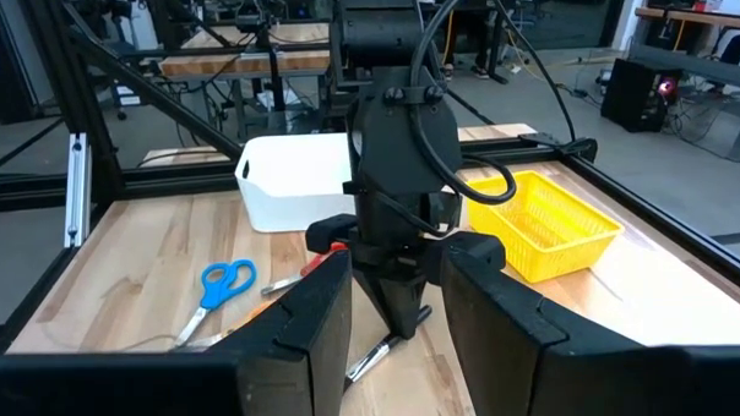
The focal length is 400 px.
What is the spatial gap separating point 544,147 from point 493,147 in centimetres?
8.8

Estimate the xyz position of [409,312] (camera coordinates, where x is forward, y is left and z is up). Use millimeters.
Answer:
(343, -34, -90)

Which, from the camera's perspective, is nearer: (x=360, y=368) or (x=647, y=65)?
(x=360, y=368)

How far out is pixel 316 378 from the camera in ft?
0.210

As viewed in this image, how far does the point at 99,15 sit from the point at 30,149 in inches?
79.67

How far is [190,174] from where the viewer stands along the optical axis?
62.0 cm

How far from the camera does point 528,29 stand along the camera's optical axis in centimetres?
483.3

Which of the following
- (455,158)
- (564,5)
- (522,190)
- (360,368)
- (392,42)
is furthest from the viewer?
(564,5)

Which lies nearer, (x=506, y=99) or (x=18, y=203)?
(x=18, y=203)

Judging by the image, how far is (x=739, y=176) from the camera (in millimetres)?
2409

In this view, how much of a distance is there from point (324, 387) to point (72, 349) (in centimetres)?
39.8

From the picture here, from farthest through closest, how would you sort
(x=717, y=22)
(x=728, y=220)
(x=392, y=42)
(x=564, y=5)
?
(x=564, y=5) → (x=717, y=22) → (x=728, y=220) → (x=392, y=42)

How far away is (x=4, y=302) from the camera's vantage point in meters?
0.417

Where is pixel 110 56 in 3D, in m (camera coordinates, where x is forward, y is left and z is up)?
(0.495, 0.328, 0.191)

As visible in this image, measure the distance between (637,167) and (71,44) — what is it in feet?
9.583

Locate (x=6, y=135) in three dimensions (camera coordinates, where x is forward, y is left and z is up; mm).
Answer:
(3092, 2870, 575)

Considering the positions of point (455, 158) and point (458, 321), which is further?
point (455, 158)

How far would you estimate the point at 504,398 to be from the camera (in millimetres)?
76

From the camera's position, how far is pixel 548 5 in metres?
4.741

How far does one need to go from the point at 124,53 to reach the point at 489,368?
177.8 centimetres

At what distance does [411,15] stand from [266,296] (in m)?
0.299

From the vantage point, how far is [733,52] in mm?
2761

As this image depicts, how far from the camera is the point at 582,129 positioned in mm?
3117
